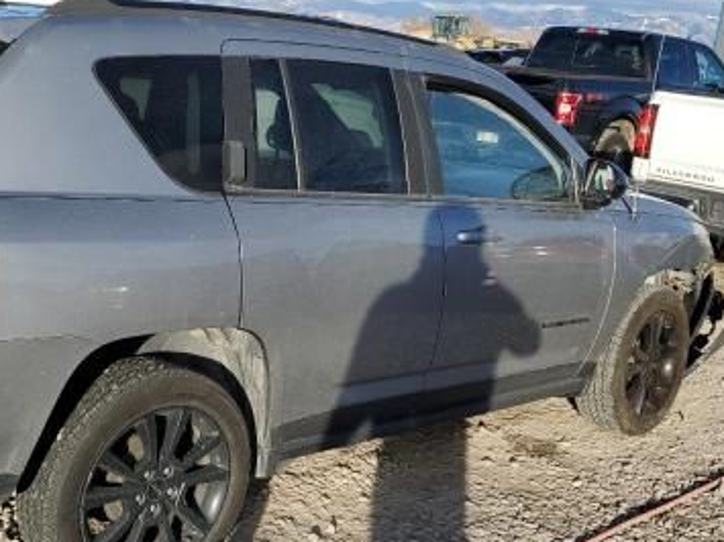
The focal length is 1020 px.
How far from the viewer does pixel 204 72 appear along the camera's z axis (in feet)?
10.4

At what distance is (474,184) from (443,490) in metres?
1.24

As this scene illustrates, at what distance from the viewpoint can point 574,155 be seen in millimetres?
4482

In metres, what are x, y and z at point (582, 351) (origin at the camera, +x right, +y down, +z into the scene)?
(0.97, 0.36, 4.67)

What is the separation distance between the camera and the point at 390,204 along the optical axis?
11.9 ft

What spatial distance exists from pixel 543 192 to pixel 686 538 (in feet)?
4.84

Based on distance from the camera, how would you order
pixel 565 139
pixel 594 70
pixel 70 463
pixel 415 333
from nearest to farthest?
pixel 70 463
pixel 415 333
pixel 565 139
pixel 594 70

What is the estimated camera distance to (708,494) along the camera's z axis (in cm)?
449

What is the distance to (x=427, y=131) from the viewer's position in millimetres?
3853

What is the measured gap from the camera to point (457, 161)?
157 inches

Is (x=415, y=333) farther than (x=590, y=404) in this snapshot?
No

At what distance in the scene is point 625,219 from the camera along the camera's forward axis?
471 centimetres

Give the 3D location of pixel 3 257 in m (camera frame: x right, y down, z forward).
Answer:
(-0.92, -0.04, 2.56)

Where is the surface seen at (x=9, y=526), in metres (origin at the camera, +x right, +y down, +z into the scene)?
(-1.23, 0.89, 3.43)

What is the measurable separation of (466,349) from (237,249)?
126 cm

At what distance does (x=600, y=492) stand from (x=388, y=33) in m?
2.10

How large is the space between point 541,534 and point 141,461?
5.50ft

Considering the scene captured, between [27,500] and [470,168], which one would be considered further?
[470,168]

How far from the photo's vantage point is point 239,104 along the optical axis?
10.7 feet

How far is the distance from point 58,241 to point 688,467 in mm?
3276

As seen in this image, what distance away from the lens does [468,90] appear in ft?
13.4

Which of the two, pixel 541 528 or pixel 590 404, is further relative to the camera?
pixel 590 404

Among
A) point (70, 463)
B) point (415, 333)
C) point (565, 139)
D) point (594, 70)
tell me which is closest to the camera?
point (70, 463)
